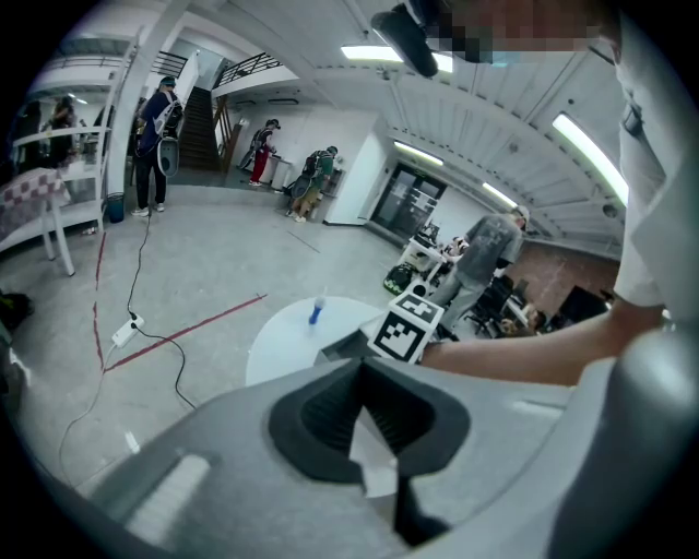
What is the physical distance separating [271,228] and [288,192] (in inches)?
72.52

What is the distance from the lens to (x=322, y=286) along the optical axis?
175.6cm

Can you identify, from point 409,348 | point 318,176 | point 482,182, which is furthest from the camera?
point 482,182

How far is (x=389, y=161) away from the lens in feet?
14.024

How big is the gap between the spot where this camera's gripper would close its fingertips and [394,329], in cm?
8.7

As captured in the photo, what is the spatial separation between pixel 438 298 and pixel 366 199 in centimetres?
386.8

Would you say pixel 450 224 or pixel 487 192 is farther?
pixel 450 224

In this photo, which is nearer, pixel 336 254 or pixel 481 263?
pixel 481 263

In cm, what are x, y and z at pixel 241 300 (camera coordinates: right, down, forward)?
(-88.0, 17.5, 110.5)

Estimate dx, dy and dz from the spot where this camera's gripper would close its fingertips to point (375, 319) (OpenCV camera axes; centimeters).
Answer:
(3.4, 5.0, 29.1)

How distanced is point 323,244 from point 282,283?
1432 millimetres

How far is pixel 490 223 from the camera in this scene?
128.1 centimetres

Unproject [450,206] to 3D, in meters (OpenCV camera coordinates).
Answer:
(2.866, -2.205, 4.547)

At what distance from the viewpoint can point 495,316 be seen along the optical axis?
2553mm

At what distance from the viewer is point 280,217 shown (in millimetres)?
2882

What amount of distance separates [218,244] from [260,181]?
10.814ft

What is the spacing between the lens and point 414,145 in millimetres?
3282

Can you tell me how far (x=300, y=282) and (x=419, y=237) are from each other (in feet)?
5.849

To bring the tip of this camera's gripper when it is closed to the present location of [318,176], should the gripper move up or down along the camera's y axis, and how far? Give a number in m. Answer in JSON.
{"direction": "up", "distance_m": 1.920}

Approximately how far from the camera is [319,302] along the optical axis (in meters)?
0.364

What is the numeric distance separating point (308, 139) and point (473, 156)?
3876 mm

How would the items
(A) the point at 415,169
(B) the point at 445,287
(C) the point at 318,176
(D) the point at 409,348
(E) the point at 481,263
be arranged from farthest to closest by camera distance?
(A) the point at 415,169 > (C) the point at 318,176 > (B) the point at 445,287 > (E) the point at 481,263 > (D) the point at 409,348

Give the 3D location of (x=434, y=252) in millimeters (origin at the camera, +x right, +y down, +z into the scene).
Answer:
(1103, -364, 2276)

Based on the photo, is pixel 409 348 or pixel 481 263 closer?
pixel 409 348

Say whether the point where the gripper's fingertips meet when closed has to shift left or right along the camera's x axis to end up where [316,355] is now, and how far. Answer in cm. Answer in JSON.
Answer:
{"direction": "left", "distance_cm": 9.6}

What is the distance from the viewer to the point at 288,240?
2.274 m

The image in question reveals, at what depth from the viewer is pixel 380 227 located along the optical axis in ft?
17.581
